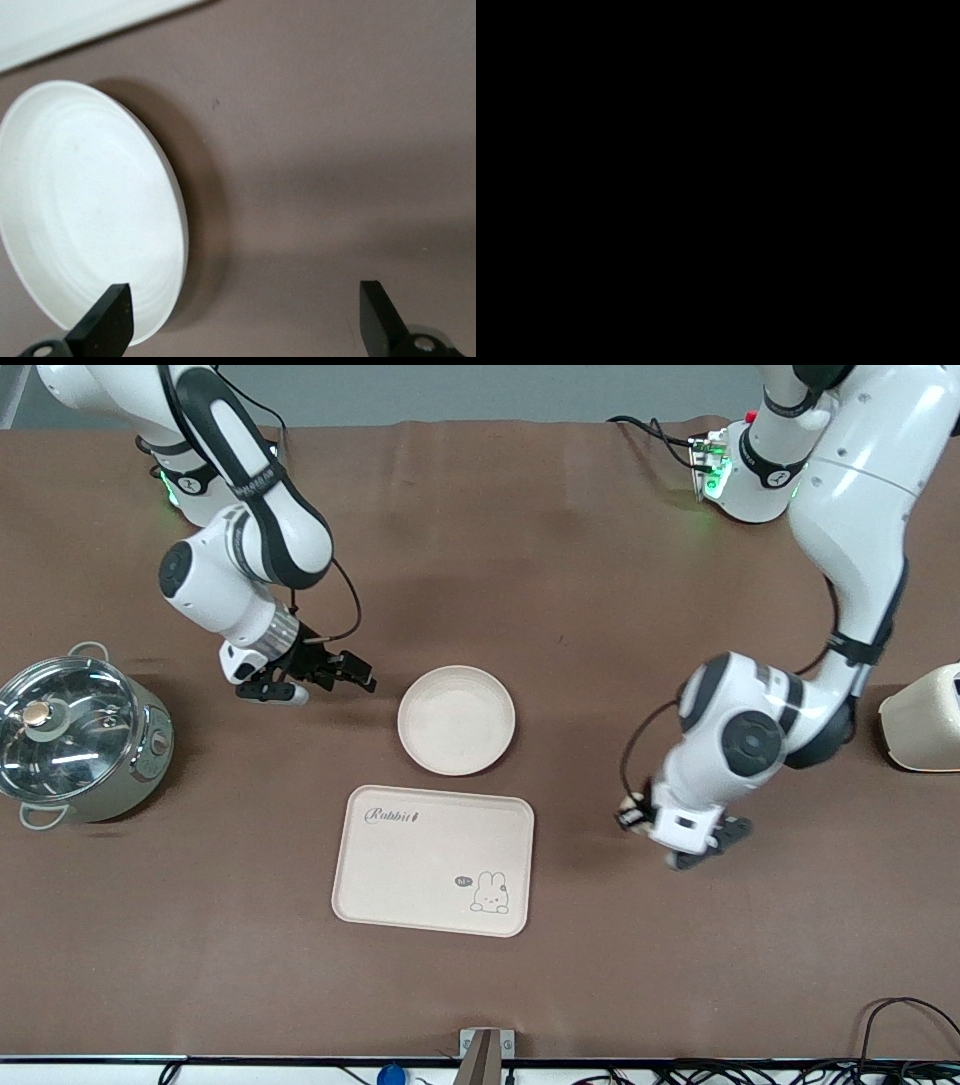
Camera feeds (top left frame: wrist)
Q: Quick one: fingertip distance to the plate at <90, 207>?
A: 19.3 cm
